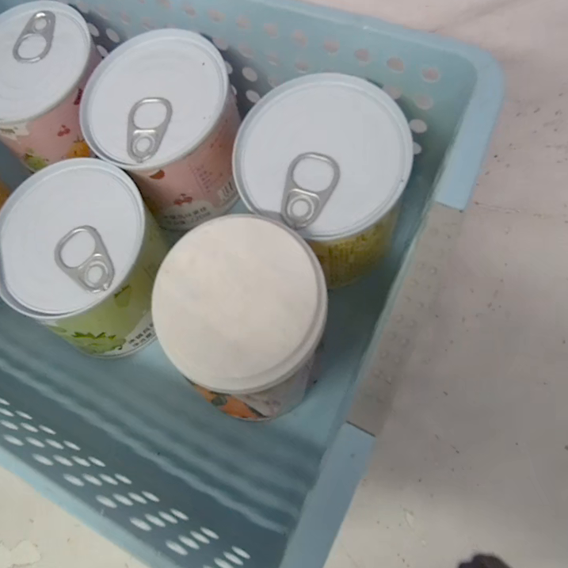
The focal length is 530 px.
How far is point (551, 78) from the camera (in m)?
0.29
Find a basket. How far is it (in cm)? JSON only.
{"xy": [223, 498], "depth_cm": 24.8}
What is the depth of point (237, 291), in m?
0.20
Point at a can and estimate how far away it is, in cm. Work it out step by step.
Pixel: (159, 115)
Edges: (126, 171), (228, 76)
Apparent span = sqrt((228 - 126)^2 + (171 - 76)^2) = 139 px
Actual span: about 6.3 cm
Distance = focal length * actual span / apparent span = 530 * 6.3 / 139 = 24.0 cm
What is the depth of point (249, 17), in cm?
24.6
